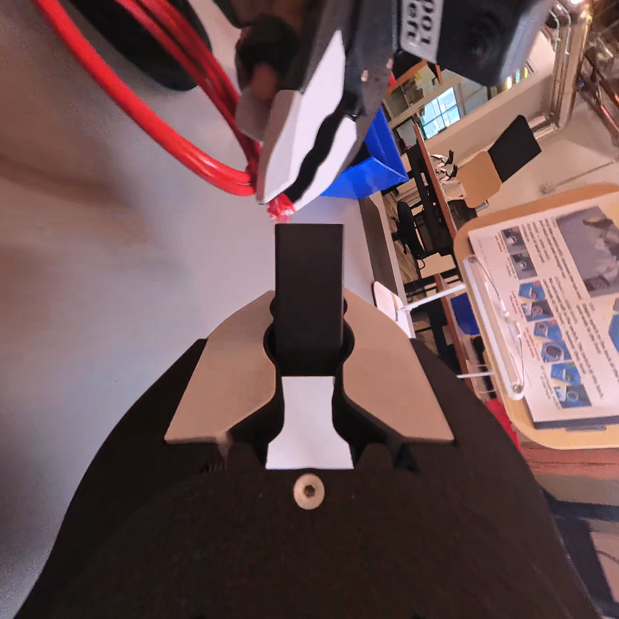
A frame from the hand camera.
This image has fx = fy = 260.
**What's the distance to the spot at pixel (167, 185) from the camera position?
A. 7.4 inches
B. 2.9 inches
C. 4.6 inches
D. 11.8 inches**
A. 7.4 inches

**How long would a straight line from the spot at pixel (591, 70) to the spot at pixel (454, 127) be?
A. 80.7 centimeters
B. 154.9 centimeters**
B. 154.9 centimeters

